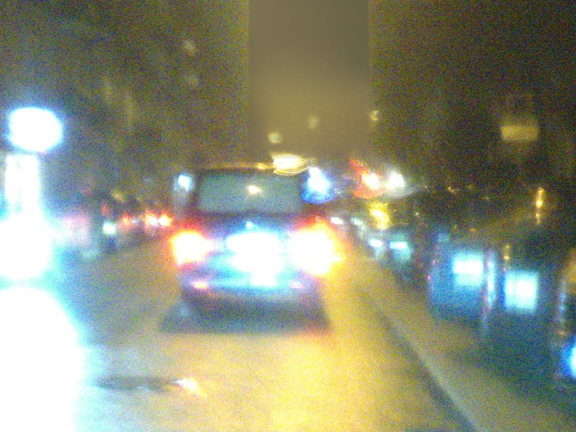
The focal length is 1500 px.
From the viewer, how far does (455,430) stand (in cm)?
1039

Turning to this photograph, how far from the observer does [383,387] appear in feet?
41.7

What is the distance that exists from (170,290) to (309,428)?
838 cm

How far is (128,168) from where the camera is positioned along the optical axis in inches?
2154

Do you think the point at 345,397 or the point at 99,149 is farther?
the point at 99,149

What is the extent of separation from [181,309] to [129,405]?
7.56m

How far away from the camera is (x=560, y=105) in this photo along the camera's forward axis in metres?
33.9

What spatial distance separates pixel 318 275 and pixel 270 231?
825mm

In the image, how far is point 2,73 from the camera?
36.7m

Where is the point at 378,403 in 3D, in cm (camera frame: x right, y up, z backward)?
(70, -144, -1163)

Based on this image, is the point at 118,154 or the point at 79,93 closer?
the point at 79,93

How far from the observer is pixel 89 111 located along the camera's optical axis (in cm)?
5550

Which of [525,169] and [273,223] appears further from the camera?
[525,169]

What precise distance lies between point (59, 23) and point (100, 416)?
4203 cm

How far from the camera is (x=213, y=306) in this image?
1887 centimetres

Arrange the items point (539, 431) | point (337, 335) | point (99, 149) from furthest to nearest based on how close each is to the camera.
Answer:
point (99, 149) → point (337, 335) → point (539, 431)

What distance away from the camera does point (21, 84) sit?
4314cm

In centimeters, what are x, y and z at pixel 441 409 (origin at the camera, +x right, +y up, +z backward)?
(119, -149, -1166)

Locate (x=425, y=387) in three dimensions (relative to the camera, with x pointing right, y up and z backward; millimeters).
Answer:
(1156, -1440, -12668)

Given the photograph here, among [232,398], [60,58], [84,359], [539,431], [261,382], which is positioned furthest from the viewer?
[60,58]

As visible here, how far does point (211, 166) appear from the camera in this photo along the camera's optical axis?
1911 cm

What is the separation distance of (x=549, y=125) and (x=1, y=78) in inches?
524

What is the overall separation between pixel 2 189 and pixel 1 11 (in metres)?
7.34
